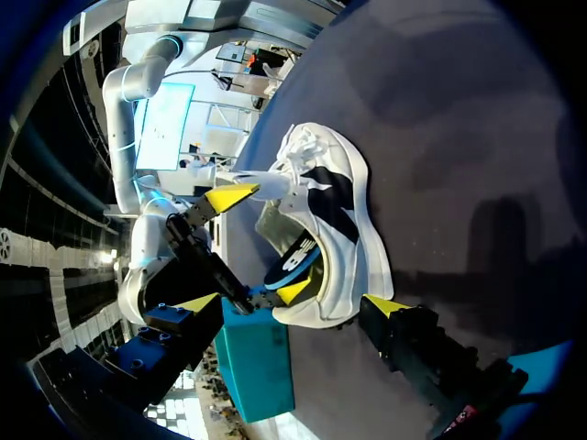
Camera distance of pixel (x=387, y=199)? around 7.9 in
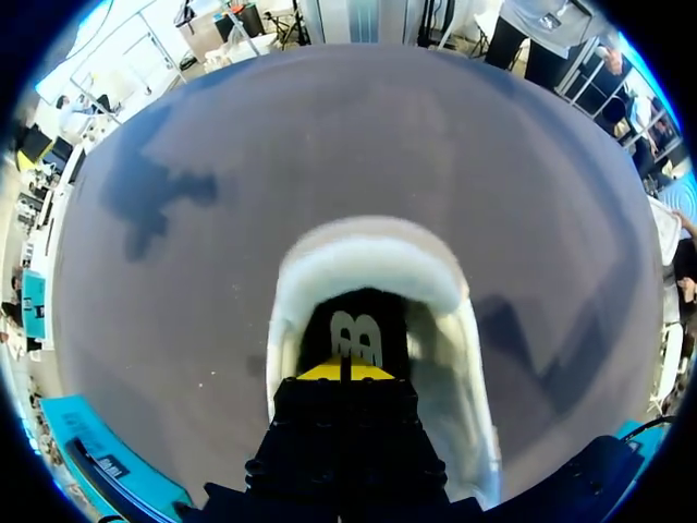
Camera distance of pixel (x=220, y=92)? around 8.7 in
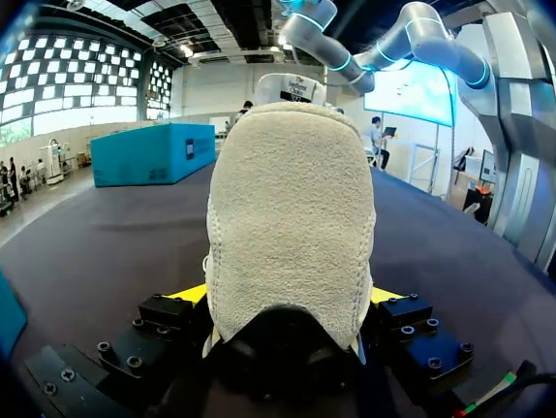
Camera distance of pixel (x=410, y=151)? around 118.3 in
